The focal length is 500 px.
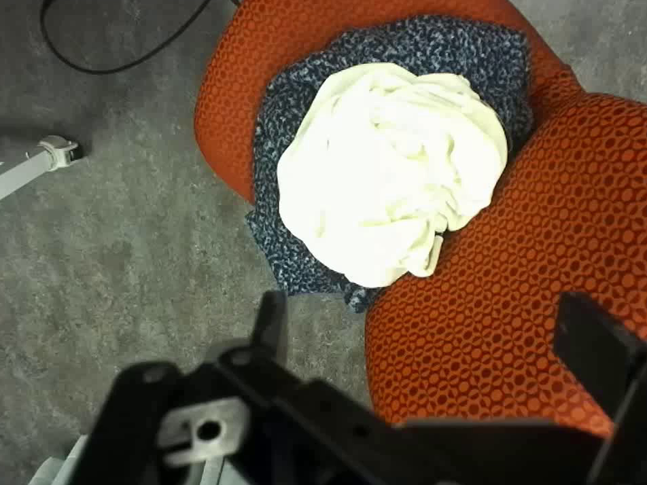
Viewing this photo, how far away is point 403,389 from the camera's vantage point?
0.636 m

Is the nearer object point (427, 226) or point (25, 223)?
point (427, 226)

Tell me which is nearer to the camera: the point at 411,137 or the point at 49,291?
the point at 411,137

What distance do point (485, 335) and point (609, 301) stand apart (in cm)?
15.0

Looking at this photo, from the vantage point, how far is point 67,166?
146.6 cm

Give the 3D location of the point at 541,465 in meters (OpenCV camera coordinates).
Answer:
(0.037, 0.038, 0.085)

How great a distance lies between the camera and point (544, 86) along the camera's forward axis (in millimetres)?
750

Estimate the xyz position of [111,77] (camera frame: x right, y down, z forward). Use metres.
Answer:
(-0.564, -0.439, 1.328)

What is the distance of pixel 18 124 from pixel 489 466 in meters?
1.643

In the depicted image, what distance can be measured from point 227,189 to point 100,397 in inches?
39.94

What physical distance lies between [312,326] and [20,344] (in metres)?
1.066

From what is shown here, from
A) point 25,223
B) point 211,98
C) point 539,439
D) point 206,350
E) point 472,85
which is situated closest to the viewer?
point 539,439

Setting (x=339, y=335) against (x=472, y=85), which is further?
(x=339, y=335)

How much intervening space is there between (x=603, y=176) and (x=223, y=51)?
59.4cm

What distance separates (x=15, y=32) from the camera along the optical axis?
129.5 centimetres

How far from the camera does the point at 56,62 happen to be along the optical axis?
1.321 meters

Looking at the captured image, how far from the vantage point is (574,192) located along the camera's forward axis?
0.548 m

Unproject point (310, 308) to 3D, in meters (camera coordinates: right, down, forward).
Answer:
(-0.041, 0.217, 1.646)

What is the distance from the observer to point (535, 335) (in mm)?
541

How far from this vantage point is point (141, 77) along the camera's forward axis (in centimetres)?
132.3

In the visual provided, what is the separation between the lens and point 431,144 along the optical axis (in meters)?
0.633

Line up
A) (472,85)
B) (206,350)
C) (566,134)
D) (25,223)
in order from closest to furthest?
(566,134) < (472,85) < (25,223) < (206,350)

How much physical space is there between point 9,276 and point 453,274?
61.90 inches
